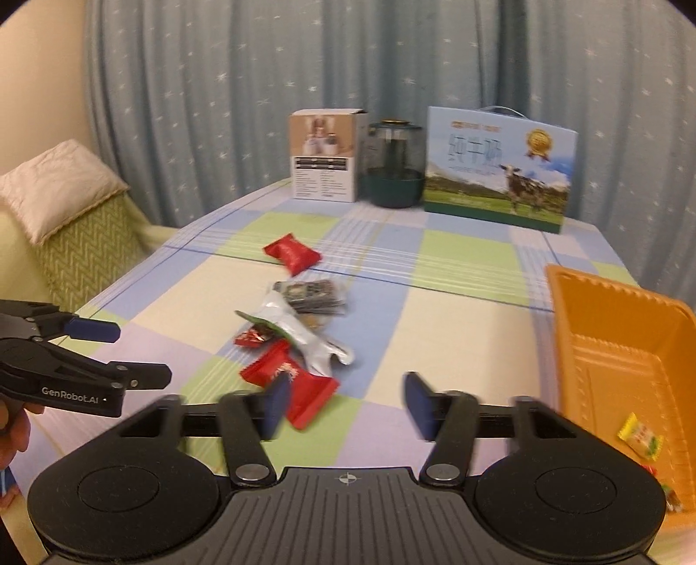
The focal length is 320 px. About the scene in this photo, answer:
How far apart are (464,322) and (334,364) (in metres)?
0.143

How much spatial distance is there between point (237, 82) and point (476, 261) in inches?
33.50

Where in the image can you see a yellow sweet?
(642, 434)

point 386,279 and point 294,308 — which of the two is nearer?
point 294,308

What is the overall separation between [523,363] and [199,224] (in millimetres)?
575

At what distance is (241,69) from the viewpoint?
741 mm

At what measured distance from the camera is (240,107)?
81.4 cm

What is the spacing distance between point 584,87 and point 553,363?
681 millimetres

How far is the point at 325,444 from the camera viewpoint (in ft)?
0.713

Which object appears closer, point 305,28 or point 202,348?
point 202,348

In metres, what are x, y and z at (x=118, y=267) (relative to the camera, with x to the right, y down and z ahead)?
(-0.784, -0.117, 0.915)

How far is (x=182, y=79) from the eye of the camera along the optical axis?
2.702ft

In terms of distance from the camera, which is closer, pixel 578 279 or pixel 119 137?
pixel 578 279

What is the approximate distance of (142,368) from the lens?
7.24 inches

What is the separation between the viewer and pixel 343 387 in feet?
0.855

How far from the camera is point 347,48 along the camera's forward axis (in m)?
0.626

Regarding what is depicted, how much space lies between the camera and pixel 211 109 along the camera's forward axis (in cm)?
81.8

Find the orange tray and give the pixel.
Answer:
[626,348]

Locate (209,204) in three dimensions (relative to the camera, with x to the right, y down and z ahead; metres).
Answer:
(-0.515, -0.358, 1.101)
